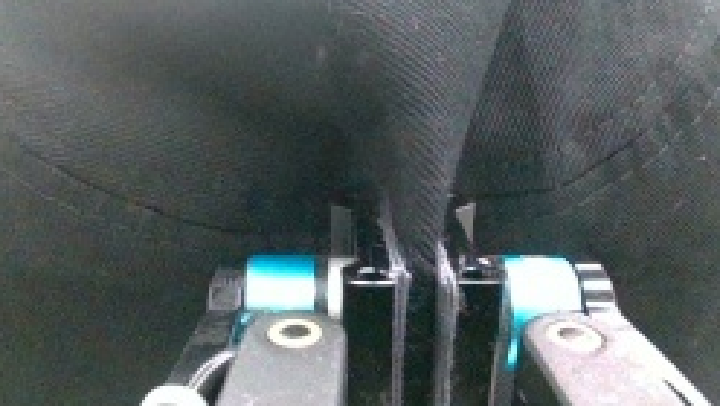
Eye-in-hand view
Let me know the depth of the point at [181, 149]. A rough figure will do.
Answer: Approximately 4 in.
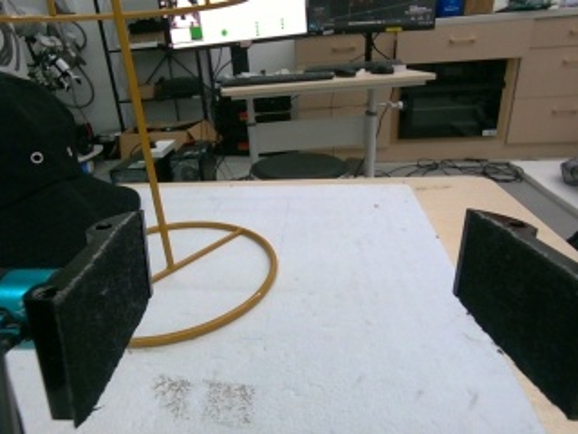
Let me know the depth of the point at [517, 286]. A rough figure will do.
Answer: Approximately 3 in.
